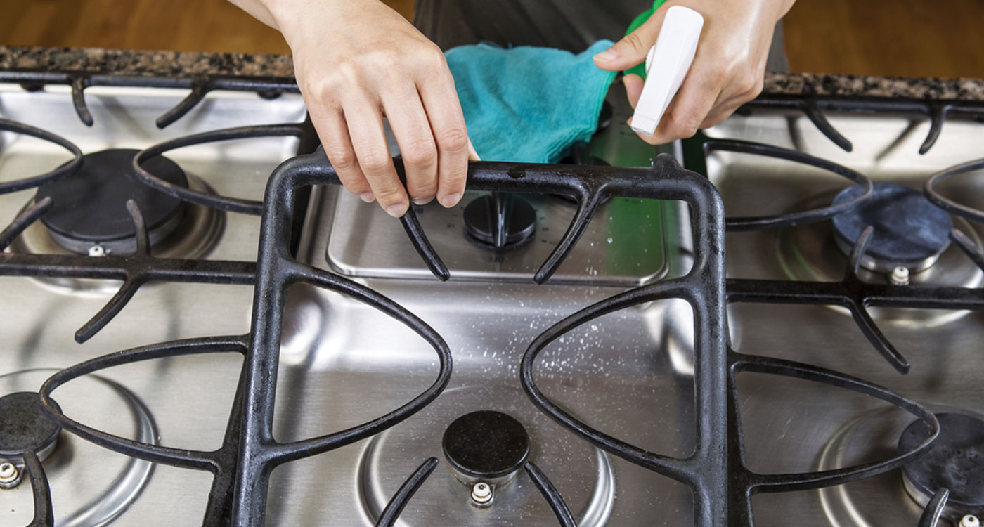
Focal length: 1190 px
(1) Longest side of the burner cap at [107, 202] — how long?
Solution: 10.6 centimetres
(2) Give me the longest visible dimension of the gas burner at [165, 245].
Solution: 15.5 centimetres
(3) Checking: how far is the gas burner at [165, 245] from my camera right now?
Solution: 85.6 centimetres
